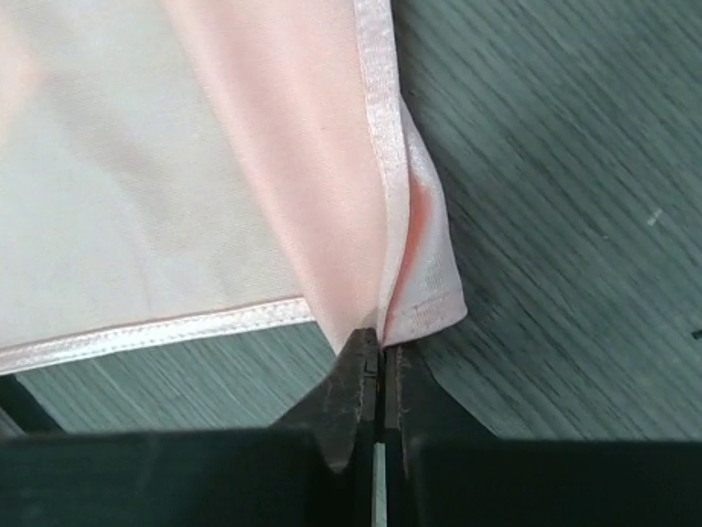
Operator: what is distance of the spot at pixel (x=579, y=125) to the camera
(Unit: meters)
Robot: 0.12 meters
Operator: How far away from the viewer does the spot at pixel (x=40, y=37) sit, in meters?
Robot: 0.17 meters
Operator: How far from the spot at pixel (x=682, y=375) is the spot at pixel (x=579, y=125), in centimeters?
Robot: 6 centimeters
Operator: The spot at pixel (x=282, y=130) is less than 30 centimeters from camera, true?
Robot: yep
